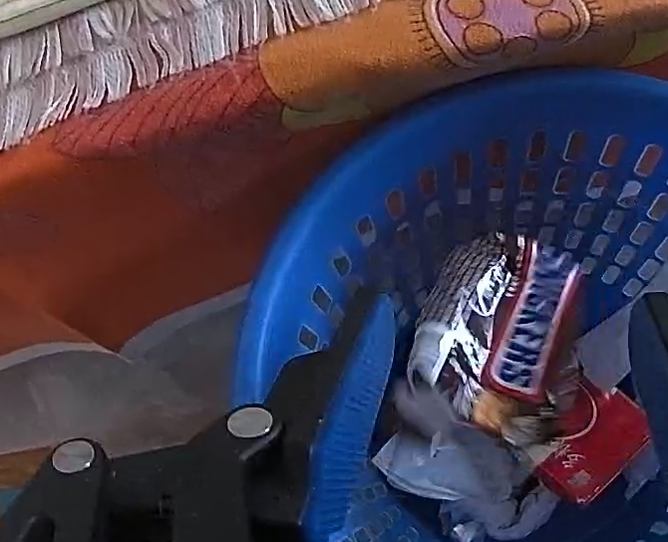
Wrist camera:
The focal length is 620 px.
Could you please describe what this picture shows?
A black gripper reaches over a blue plastic basket holding a crumpled Snickers wrapper, a red packet and other litter, set against a colourful patterned fabric with a white fringe nearby.
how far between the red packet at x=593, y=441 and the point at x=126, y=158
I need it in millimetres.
306
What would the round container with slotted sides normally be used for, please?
Holding rubbish or other items
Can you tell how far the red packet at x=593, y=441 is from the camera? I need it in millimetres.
345
